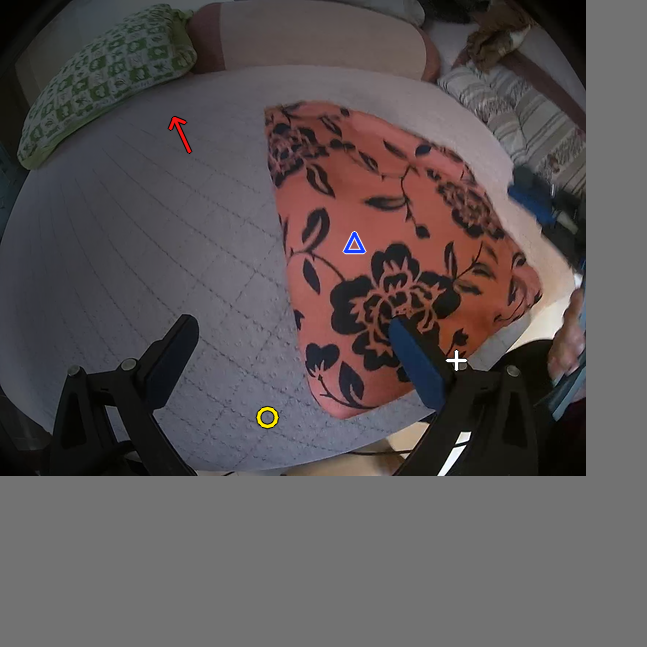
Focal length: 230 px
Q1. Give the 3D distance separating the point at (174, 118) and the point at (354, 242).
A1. about 35.0 centimeters

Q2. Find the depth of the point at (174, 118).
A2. about 28.5 centimeters

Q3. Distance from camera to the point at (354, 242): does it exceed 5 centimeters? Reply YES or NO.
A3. YES

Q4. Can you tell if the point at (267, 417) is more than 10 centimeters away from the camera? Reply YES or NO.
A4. YES

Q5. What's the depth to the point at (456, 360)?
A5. about 6.5 centimeters

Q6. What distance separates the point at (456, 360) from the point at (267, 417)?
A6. about 13.1 centimeters

